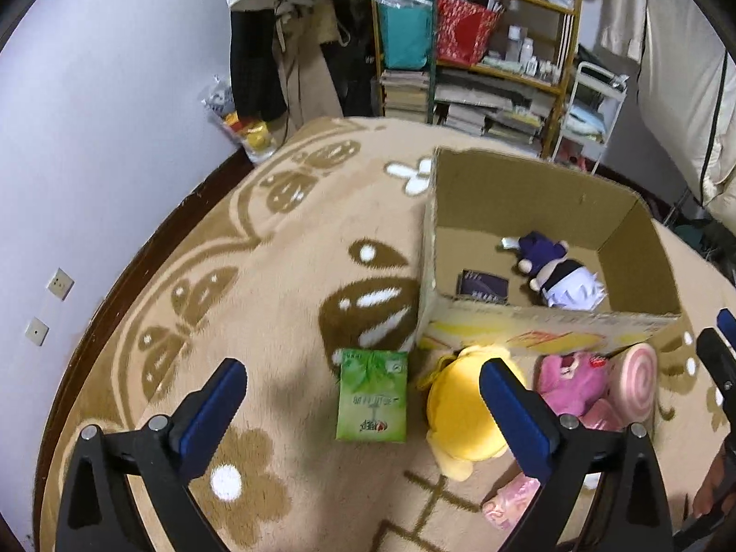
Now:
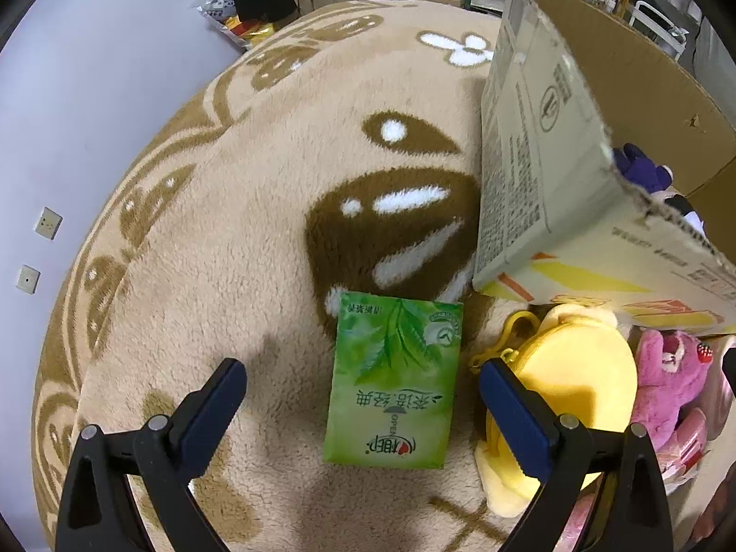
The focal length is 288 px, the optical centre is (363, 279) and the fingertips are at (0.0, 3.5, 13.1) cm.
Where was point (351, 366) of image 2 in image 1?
[349, 384]
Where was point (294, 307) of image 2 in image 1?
[314, 361]
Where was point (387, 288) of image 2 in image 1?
[366, 347]
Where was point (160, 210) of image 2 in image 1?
[211, 298]
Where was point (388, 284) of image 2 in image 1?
[367, 345]
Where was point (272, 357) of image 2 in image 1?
[301, 390]
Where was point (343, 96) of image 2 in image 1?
[335, 226]
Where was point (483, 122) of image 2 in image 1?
[423, 239]
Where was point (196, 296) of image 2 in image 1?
[247, 356]
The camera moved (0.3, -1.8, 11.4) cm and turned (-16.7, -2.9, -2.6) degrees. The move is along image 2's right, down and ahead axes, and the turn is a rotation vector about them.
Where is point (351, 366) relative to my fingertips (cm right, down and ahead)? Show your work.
Match in image 1: (349, 384)
Lens distortion: too large to triangulate
Depth by eye ≈ 10.9 cm
Right of the camera = (x - centre x) * depth / focal length = (351 - 363) * 10.9 / 288 = -0.5 cm
Down from the camera = (y - centre y) * depth / focal length = (366 - 279) * 10.9 / 288 = 3.3 cm
Offset = (right, down, depth) - fingertips = (-0.5, 3.3, 10.9) - (0.0, 3.5, 13.1) = (-0.5, -0.2, -2.2) cm
Between the fingers? yes
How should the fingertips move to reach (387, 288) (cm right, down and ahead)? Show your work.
Match in image 1: (366, 347)
Lens distortion: too large to triangulate
Depth by eye ≈ 14.2 cm
Right of the camera = (x - centre x) * depth / focal length = (387 - 363) * 14.2 / 288 = 1.2 cm
Down from the camera = (y - centre y) * depth / focal length = (288 - 279) * 14.2 / 288 = 0.4 cm
Offset = (right, down, depth) - fingertips = (1.2, 0.4, 14.2) - (0.0, 3.5, 13.1) = (1.2, -3.1, 1.1) cm
Between the fingers? no
